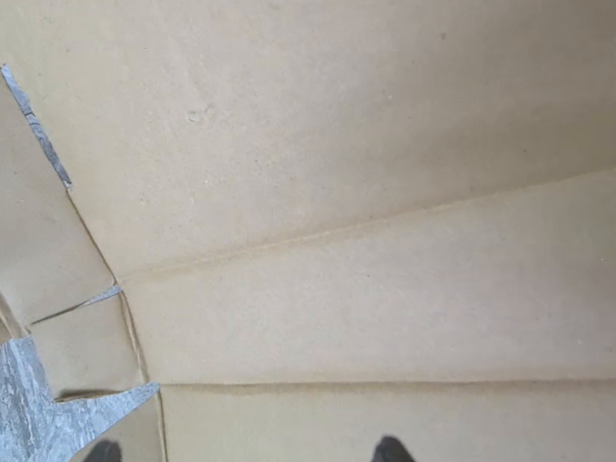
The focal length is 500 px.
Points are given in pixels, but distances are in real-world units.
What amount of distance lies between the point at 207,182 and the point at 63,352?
127mm

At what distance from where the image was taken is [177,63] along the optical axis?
0.169 meters

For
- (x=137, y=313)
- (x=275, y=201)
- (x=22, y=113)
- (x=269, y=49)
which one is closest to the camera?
(x=269, y=49)

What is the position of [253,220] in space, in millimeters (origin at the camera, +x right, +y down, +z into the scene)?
(-22, -4, 187)

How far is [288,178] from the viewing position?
0.563ft

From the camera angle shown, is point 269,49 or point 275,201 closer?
point 269,49

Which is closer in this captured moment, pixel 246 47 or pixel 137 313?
pixel 246 47

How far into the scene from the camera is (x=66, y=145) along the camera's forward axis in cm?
21.7

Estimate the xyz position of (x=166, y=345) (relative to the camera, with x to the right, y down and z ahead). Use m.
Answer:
(-0.073, 0.053, 0.250)

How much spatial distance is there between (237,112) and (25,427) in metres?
0.393

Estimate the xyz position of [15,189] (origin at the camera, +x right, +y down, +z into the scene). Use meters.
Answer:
(-0.139, -0.019, 0.221)

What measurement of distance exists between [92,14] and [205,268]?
0.105 meters

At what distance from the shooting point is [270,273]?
0.634 ft

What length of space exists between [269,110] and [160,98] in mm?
46

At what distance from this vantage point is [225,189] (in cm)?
18.6

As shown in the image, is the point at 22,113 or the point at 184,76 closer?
the point at 184,76

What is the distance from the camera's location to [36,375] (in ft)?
1.335

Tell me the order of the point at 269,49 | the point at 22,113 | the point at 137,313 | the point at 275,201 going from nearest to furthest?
1. the point at 269,49
2. the point at 275,201
3. the point at 22,113
4. the point at 137,313

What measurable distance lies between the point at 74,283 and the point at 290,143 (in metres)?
0.143

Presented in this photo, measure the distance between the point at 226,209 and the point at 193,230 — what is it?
2.4 cm

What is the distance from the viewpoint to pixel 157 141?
0.627 feet

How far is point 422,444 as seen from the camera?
0.182 m

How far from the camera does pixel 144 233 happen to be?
22.2 centimetres
